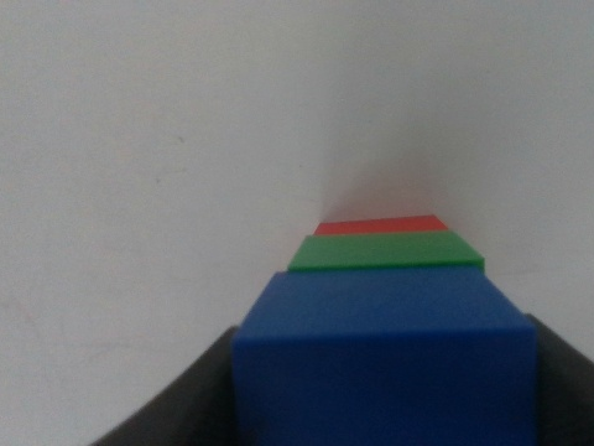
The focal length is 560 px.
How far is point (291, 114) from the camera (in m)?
0.232
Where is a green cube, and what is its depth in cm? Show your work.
Pixel: (387, 253)
Endpoints: (297, 251), (473, 250)
Apparent size = √((473 - 297)² + (251 - 250)²) = 176 px
Physical size ≈ 5.6 cm
Depth = focal length · physical size / apparent size = 560 · 5.6 / 176 = 17.8 cm
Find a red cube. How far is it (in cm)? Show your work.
Pixel: (381, 226)
Endpoints: (317, 228), (441, 222)
Apparent size = √((441 - 317)² + (228 - 222)²) = 124 px
Physical size ≈ 5.0 cm
Depth = focal length · physical size / apparent size = 560 · 5.0 / 124 = 22.6 cm
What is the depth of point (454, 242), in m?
0.186
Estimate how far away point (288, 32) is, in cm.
22.9
